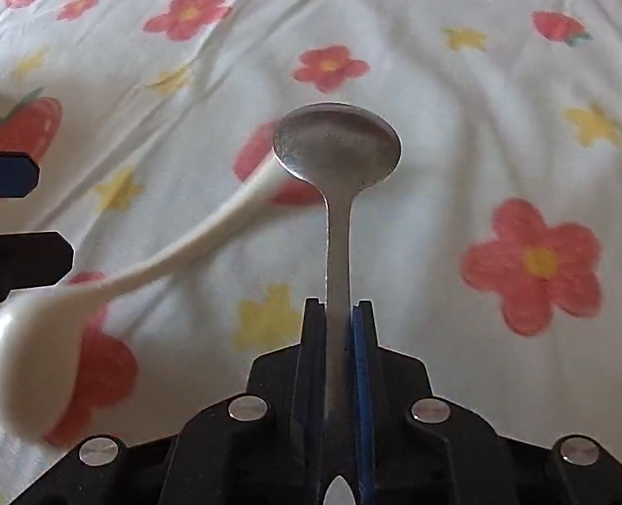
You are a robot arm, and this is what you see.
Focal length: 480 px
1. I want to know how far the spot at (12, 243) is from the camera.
4.6 in
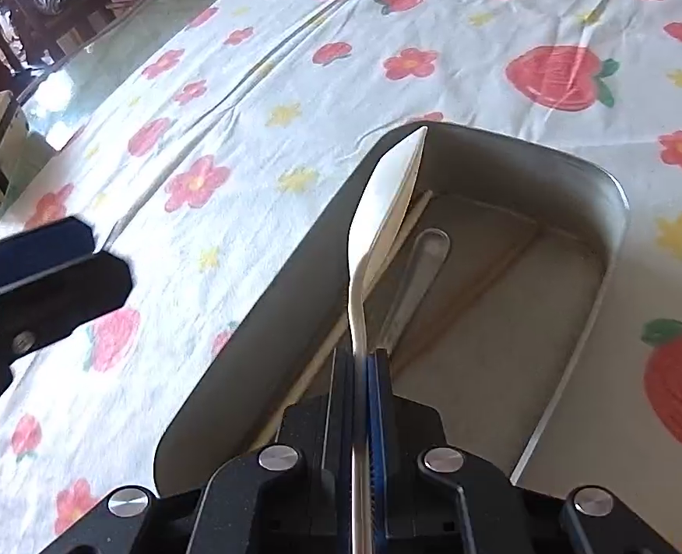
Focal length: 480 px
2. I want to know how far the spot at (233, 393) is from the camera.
7.8 in
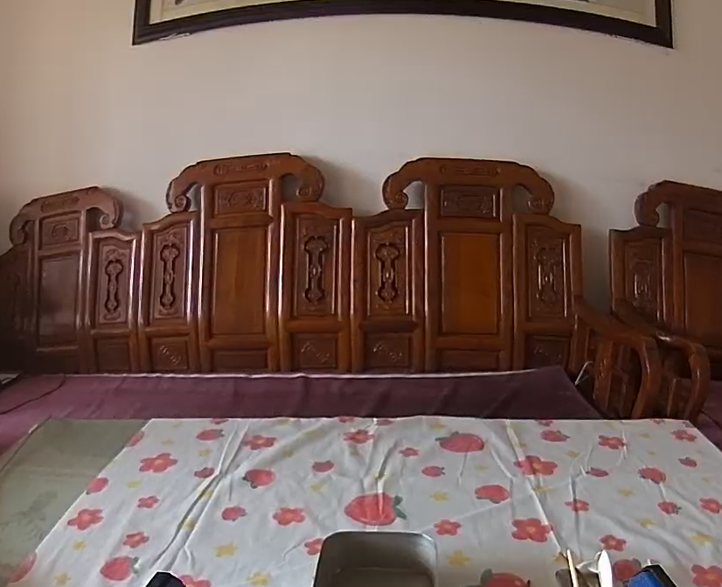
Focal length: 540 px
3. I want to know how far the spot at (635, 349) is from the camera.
44.9 in
